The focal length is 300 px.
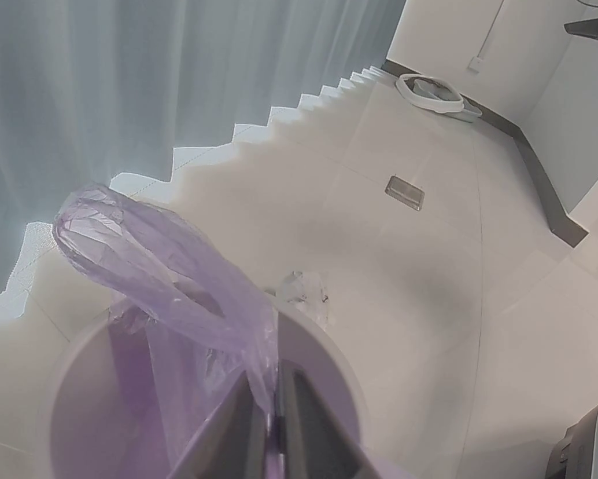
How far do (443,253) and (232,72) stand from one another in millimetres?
701

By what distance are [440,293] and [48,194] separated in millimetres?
826

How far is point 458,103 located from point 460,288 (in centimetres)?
125.3

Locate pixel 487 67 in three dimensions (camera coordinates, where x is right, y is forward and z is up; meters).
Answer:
(1.211, 1.533, 1.033)

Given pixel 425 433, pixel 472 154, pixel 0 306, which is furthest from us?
pixel 472 154

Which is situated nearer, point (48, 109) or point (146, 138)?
point (48, 109)

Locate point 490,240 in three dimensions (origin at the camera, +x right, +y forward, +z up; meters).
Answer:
(0.601, 0.865, -0.012)

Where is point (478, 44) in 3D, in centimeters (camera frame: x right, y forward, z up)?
(113.6, 147.0, 115.0)

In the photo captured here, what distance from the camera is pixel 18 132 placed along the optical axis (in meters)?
0.30

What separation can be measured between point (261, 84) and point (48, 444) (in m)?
0.83

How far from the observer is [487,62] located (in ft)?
4.97

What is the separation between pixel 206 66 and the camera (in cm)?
51.8

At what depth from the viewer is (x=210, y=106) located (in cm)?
61.2

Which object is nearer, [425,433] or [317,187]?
[425,433]

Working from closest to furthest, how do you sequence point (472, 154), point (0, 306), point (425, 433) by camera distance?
1. point (0, 306)
2. point (425, 433)
3. point (472, 154)

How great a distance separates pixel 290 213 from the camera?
727mm

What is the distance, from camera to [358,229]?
2.456ft

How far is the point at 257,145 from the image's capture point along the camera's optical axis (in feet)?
2.91

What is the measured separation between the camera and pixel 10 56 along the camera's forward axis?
0.23m

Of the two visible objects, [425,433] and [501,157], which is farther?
[501,157]

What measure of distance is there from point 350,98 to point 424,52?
0.82 meters

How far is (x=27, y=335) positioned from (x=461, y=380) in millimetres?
779

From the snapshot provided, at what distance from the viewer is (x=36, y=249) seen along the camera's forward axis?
42.4 centimetres
